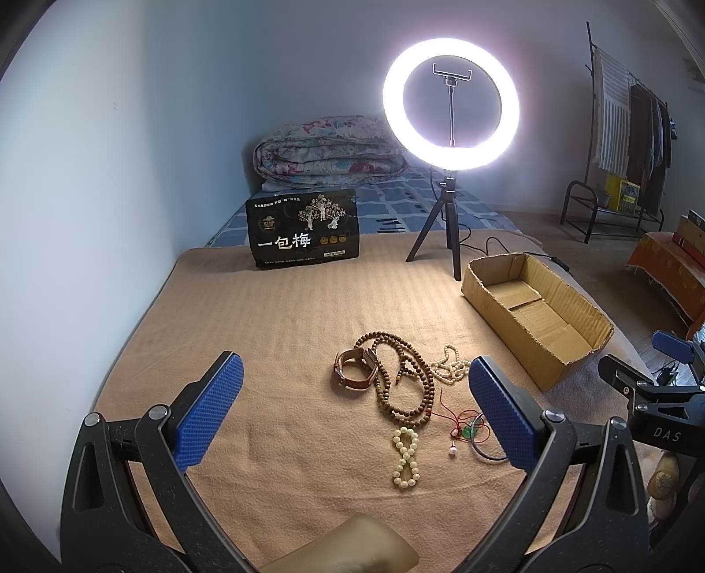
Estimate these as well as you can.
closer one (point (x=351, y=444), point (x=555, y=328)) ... Point (x=351, y=444).
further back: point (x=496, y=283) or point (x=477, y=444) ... Point (x=496, y=283).
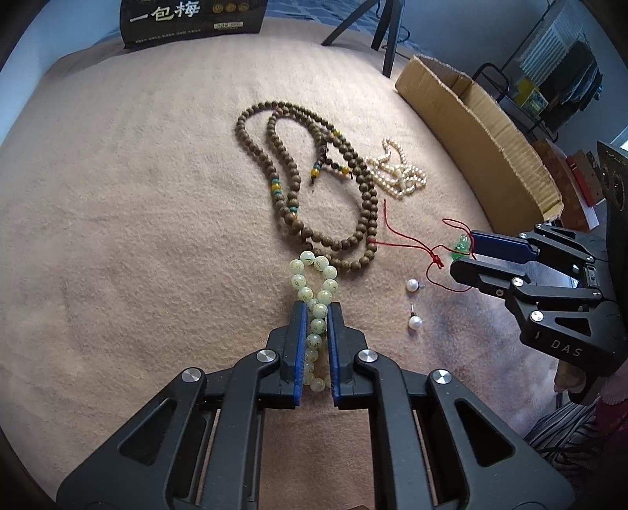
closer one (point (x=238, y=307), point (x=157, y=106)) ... Point (x=238, y=307).
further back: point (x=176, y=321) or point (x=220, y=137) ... Point (x=220, y=137).
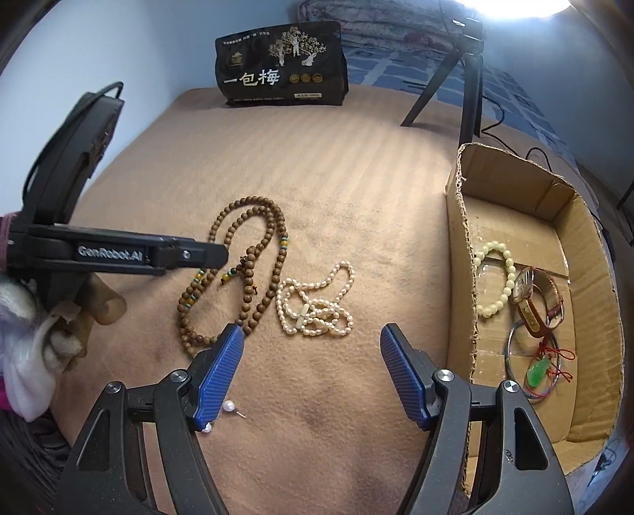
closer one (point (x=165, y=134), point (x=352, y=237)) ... Point (x=352, y=237).
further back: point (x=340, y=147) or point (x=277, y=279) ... Point (x=340, y=147).
